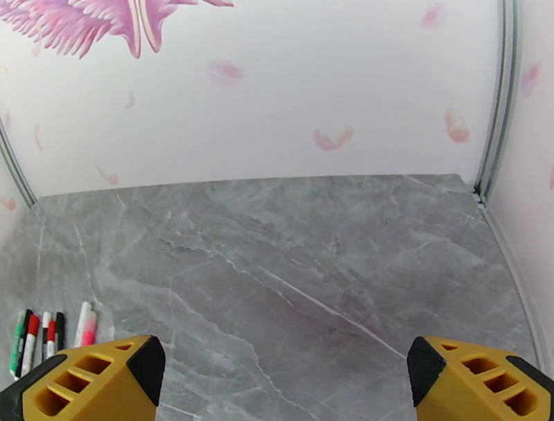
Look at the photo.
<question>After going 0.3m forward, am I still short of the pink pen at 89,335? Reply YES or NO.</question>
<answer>NO</answer>
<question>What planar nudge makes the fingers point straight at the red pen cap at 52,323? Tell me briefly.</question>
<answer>Move 0.350m to the left and 0.202m down to align with the red pen cap at 52,323.</answer>
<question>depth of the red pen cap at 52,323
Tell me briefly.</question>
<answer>Roughly 0.299m.</answer>
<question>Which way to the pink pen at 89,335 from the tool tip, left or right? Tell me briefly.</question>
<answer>That's left.</answer>
